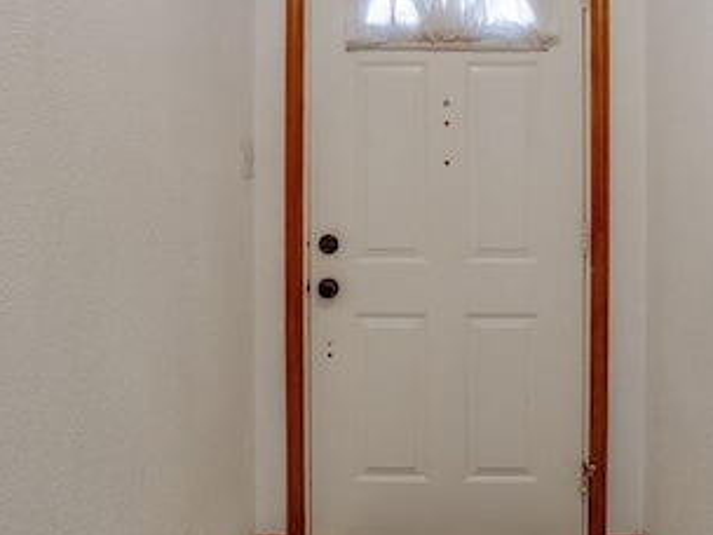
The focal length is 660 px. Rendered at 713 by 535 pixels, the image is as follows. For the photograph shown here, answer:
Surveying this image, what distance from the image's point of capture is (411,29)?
2.07 m

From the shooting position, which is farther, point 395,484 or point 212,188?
point 395,484

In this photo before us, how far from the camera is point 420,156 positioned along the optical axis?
214 cm

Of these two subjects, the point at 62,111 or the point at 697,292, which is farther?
the point at 697,292

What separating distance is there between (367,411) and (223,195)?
2.88 feet

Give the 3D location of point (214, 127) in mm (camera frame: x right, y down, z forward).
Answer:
(-373, -387, 1820)

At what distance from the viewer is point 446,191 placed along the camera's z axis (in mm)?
2143

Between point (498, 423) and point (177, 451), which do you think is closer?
point (177, 451)

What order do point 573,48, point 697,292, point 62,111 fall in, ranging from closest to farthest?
point 62,111
point 697,292
point 573,48

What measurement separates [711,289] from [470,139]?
0.89 meters

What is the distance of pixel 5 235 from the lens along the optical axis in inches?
39.7

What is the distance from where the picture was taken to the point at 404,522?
2.31 meters

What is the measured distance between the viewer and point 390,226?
2.19m

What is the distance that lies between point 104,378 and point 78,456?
0.13 metres

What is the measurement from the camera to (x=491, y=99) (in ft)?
6.81

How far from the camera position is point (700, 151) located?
1.58m

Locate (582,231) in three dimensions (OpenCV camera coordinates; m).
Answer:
(0.75, -0.12, 2.10)

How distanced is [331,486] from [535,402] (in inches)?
28.7

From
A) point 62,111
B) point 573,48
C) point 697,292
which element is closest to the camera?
point 62,111

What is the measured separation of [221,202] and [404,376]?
0.84 meters

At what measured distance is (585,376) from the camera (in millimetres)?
2162

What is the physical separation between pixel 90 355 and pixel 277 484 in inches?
49.1

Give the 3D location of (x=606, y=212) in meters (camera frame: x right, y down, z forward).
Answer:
(0.82, -0.18, 2.07)
